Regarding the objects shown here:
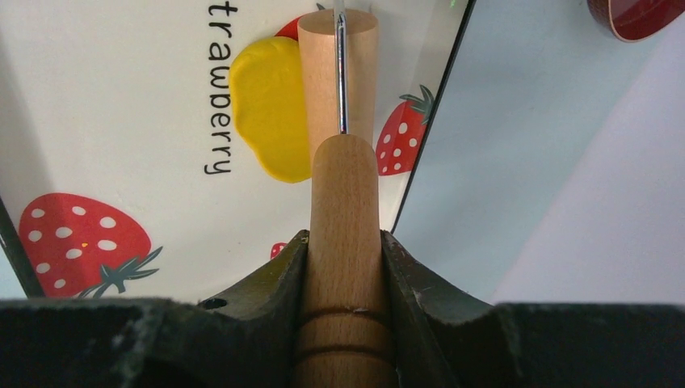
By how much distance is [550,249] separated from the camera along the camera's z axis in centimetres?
62.4

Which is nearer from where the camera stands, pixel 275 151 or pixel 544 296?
pixel 275 151

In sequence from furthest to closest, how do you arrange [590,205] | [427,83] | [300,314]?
[590,205]
[427,83]
[300,314]

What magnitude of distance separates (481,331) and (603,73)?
518 mm

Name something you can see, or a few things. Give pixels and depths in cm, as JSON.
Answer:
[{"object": "roller", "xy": [359, 73], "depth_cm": 17.0}, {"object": "dough", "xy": [271, 105], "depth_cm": 20.3}]

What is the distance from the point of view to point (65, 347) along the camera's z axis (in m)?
0.032

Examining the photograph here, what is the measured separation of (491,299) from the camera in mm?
747

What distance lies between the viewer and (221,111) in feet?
0.636

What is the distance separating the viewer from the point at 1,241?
0.528 ft

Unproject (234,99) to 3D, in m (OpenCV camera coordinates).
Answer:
(-0.061, -0.053, 0.192)

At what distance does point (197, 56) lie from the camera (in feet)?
0.562

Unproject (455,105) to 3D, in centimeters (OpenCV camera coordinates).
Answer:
(9.8, -8.0, 30.7)

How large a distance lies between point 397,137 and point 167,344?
0.855ft

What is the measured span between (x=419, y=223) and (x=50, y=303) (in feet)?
1.235

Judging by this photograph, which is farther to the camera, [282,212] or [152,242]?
[282,212]

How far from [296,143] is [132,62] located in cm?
9.9

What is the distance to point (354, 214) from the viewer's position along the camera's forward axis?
0.399 feet

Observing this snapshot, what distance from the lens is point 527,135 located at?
0.414 metres
